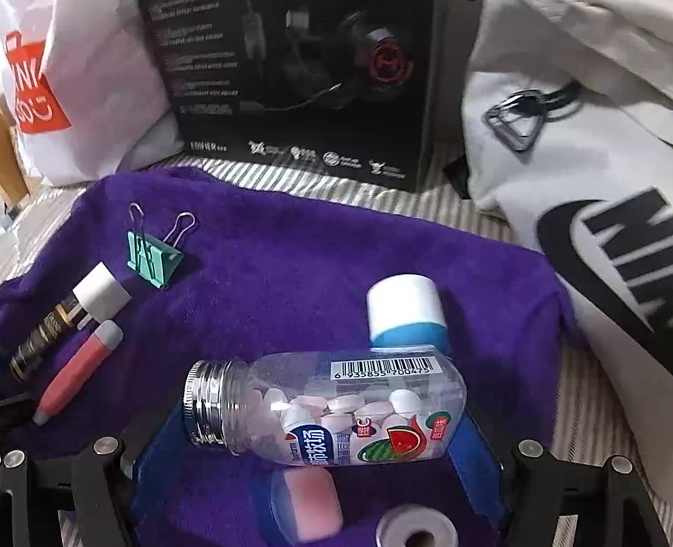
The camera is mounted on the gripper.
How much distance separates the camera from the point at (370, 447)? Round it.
~9 centimetres

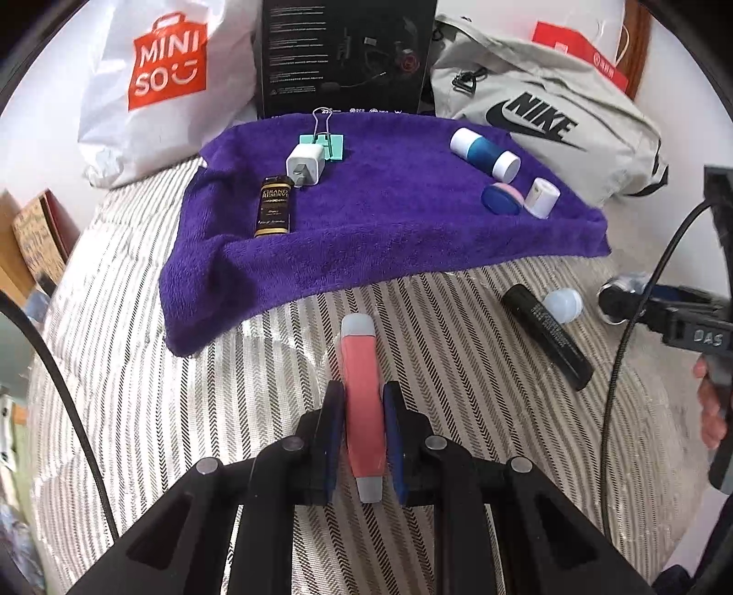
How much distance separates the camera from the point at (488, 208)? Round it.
~21 centimetres

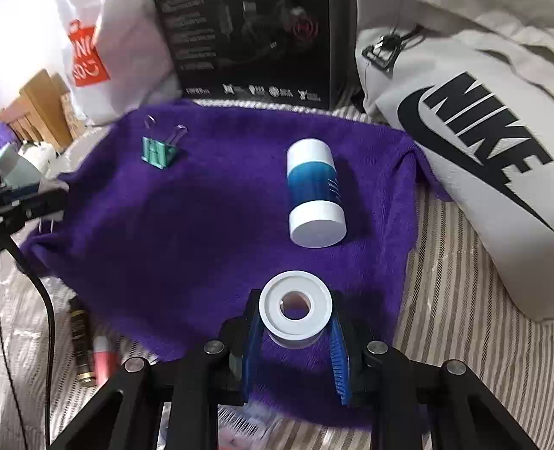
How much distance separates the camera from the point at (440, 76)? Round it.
~13 centimetres

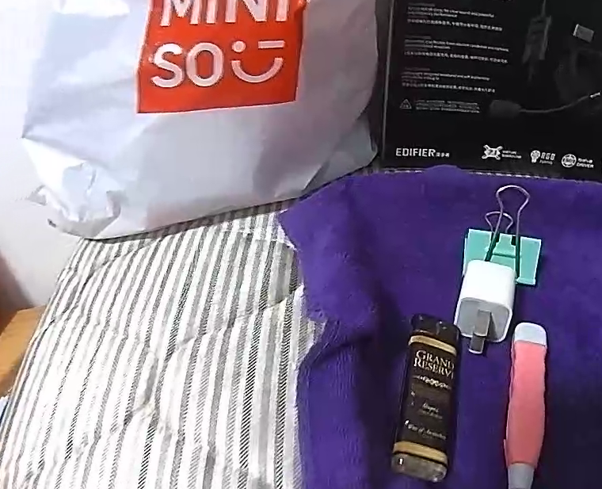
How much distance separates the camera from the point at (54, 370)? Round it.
~25 centimetres

